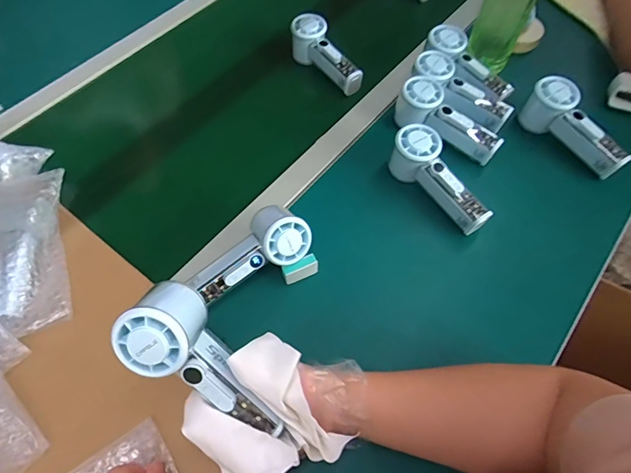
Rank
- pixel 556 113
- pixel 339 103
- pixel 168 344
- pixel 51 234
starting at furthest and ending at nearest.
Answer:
pixel 339 103 → pixel 556 113 → pixel 51 234 → pixel 168 344

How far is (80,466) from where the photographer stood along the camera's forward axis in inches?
14.57

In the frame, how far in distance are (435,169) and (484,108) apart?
145 mm

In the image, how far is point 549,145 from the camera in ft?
2.006

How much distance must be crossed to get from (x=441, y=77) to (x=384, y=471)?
0.494 metres

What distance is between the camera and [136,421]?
436 millimetres

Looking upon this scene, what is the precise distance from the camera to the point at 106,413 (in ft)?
1.409

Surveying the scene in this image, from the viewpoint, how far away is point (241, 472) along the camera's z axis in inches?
11.71

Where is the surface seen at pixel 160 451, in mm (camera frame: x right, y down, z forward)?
(-147, 203, 381)

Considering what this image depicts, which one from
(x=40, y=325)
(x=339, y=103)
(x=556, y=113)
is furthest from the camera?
(x=339, y=103)

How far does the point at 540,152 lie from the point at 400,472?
48.2 cm

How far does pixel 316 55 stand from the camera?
666 mm

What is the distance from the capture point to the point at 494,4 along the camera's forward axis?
0.583 metres

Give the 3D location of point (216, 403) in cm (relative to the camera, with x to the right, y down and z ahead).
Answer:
(-7.8, 13.0, 31.8)

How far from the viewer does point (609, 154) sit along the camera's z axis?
0.553m

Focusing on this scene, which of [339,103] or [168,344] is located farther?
[339,103]

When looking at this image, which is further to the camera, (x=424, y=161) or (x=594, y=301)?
(x=594, y=301)

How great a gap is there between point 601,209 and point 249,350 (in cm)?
57.8

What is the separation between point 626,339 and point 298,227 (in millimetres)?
782

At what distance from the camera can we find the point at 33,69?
78.4cm

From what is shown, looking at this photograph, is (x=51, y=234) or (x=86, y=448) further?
(x=51, y=234)

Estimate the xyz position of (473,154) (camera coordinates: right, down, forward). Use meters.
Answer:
(0.214, -0.113, 0.576)

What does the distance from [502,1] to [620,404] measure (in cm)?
50.7
